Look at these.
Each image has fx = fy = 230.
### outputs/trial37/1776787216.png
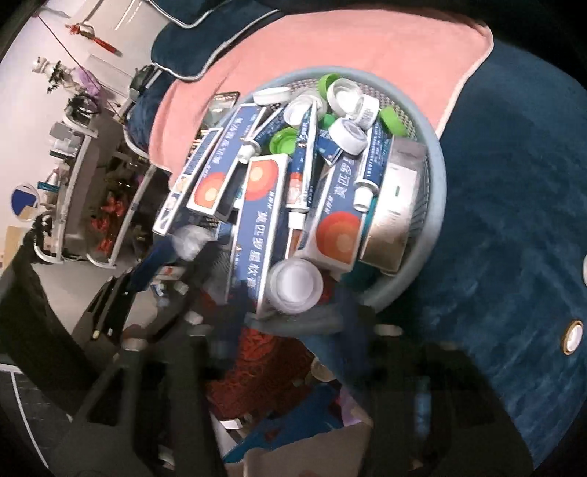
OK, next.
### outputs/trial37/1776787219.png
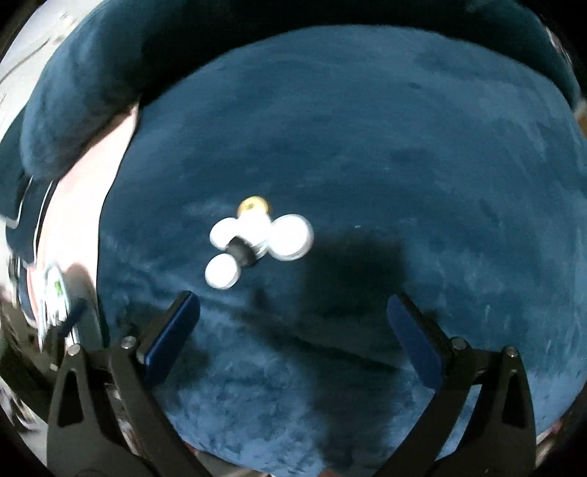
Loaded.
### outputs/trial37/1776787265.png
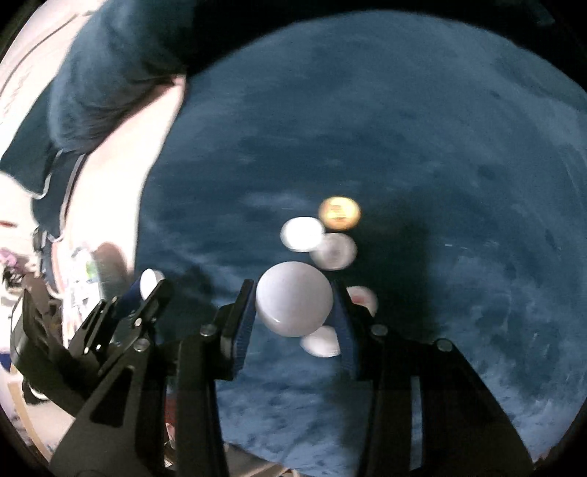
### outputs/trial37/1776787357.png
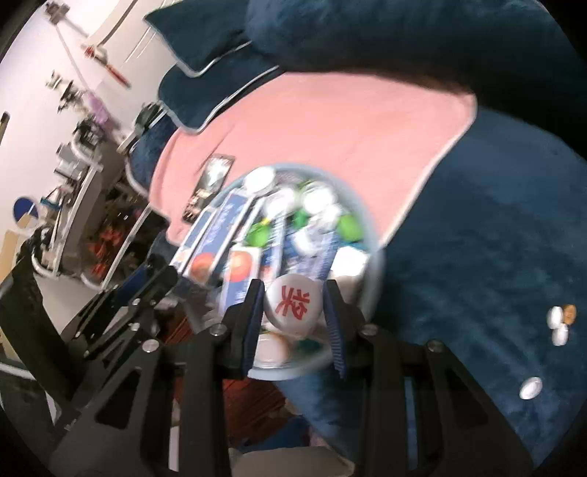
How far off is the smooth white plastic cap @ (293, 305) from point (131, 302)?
12.7 cm.
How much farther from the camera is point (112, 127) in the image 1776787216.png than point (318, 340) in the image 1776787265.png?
38.5 cm.
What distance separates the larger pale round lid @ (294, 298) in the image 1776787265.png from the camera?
10.4 cm.
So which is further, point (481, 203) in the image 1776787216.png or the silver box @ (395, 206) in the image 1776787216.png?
Point (481, 203) in the image 1776787216.png.
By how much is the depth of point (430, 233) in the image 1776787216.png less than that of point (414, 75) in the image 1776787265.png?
7.0 cm.
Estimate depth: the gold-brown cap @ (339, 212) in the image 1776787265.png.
19.2 cm.
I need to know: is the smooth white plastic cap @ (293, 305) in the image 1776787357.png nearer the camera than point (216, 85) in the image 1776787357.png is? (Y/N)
Y.
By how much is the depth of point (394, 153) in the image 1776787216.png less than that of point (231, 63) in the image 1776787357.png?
34.6 cm.
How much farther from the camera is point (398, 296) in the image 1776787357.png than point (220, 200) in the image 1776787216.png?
5.1 cm.
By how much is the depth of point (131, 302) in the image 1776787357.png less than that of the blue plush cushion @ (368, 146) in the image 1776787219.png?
7.5 cm.
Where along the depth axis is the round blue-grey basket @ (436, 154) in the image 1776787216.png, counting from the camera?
12.5 cm.
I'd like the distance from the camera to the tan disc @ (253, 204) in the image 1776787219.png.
20.9 cm.
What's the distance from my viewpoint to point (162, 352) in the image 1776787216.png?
6.5 cm.
